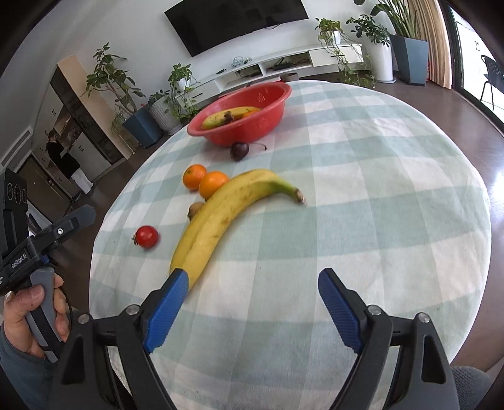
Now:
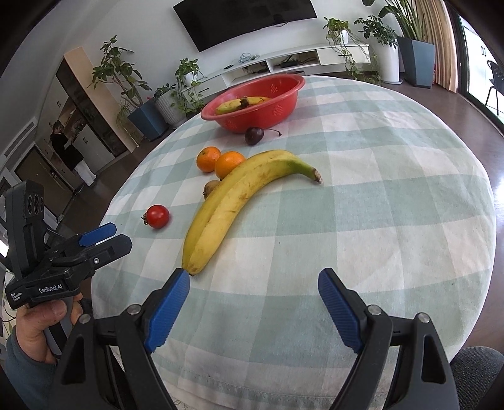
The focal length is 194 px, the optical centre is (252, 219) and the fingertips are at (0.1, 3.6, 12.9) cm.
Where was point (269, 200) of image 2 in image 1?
[251, 223]
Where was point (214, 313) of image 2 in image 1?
[201, 335]
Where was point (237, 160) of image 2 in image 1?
[221, 180]
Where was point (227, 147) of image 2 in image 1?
[214, 163]
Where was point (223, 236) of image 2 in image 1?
[206, 259]
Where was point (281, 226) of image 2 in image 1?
[263, 250]
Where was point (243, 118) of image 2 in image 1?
[228, 133]
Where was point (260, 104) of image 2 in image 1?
[244, 118]
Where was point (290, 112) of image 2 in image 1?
[276, 124]
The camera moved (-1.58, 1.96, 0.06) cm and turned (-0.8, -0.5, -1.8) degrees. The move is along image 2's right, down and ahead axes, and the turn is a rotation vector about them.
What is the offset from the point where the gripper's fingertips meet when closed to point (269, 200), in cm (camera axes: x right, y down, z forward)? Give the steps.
Match in image 1: (251, 223)
Lens distortion: small
With the camera's turn undone = (251, 223) rotated by (0.8, 0.5, 1.8) degrees = (253, 220)
Disparity in y = 220 - 200 = 20 px
Pixels from centre = 220 - 219 = 1 px
Depth = (focal length * move down - pixels from centre * move ahead) / disparity = (194 * 1.96 - 1 * 0.06) / 20 = (380.24 - 0.06) / 20 = 380.18 / 20 = 19.0 cm
Right of the camera = (x - centre x) * depth / focal length = (269 - 252) * 19.0 / 194 = 1.7 cm
Down from the camera = (y - centre y) * depth / focal length = (200 - 219) * 19.0 / 194 = -1.9 cm
Offset = (right, down, depth) - fingertips = (1.7, -1.9, 19.0) - (0.1, 3.6, 12.9) = (1.6, -5.5, 6.1) cm
Between the fingers? no
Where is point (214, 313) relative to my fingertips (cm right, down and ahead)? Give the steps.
Match in image 1: (201, 335)
Lens distortion: too large to triangulate
Depth ~ 14.0 cm
Right of the camera ~ -3.0 cm
Down from the camera ~ 7.5 cm
Offset = (right, down, depth) - fingertips = (-3.0, 7.5, 14.0) - (0.1, 3.6, 12.9) = (-3.1, 3.9, 1.1) cm
Between the fingers? no
